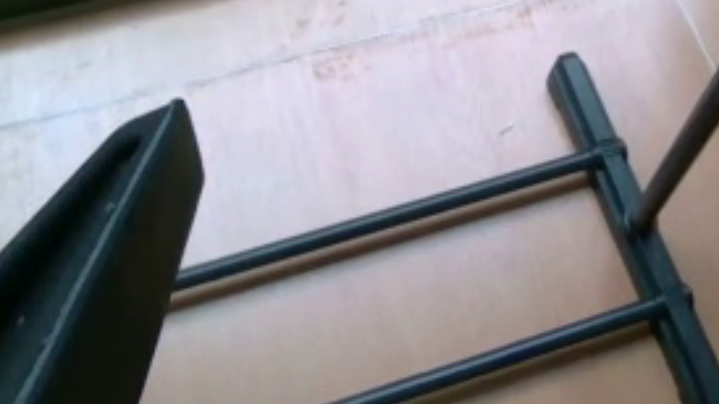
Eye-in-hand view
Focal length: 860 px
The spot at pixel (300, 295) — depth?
11.4 in

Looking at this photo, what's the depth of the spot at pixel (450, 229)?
11.6 in

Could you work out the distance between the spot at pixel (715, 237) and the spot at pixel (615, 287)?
1.6 in

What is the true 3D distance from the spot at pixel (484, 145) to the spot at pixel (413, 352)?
3.1 in

